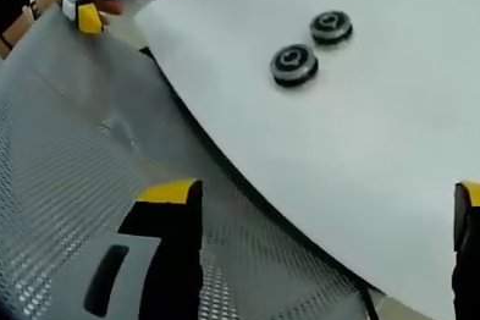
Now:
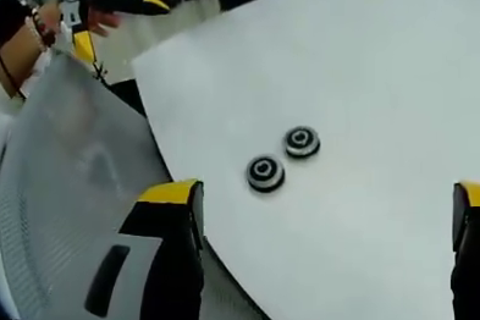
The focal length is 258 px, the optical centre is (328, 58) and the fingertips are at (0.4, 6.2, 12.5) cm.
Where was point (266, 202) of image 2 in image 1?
[296, 98]
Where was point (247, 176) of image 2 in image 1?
[272, 70]
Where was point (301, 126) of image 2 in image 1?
[327, 12]
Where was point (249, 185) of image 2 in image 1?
[275, 80]
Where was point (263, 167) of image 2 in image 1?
[291, 57]
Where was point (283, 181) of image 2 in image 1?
[316, 68]
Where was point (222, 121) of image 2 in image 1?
[237, 32]
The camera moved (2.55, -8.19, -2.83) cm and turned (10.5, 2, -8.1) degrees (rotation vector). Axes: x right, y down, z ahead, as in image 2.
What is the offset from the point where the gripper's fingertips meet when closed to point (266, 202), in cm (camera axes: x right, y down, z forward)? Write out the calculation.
In image 1: (296, 98)
Lens distortion: too large to triangulate
Estimated depth ≈ 23.8 cm
Right of the camera ≈ -6.5 cm
Down from the camera ≈ 15.2 cm
Offset = (right, down, depth) - fingertips = (-6.5, 15.2, 23.8) - (0.4, 6.2, 12.5) = (-6.9, 9.0, 11.3) cm
Is that point where the fingertips would close? no
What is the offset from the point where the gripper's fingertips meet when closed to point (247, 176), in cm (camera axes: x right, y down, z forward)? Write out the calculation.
In image 1: (272, 70)
Lens distortion: too large to triangulate
Estimated depth ≈ 24.7 cm
Right of the camera ≈ -8.7 cm
Down from the camera ≈ 12.7 cm
Offset = (right, down, depth) - fingertips = (-8.7, 12.7, 24.7) - (0.4, 6.2, 12.5) = (-9.1, 6.5, 12.2) cm
Is that point where the fingertips would close? no
